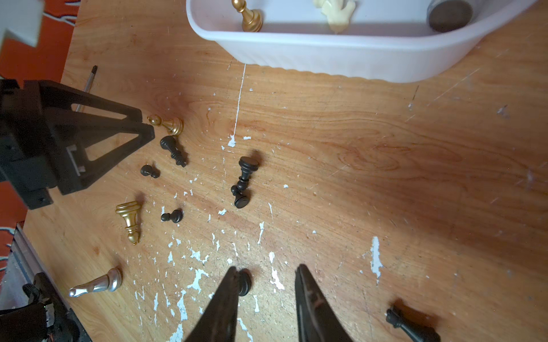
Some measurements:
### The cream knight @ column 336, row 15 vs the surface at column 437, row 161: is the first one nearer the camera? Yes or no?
no

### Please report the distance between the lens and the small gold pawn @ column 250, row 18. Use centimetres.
21.0

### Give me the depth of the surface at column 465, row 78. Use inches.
5.5

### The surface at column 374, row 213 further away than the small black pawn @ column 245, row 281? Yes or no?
no

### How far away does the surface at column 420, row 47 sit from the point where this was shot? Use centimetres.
9.8

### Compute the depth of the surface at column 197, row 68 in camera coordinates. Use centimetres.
26.7

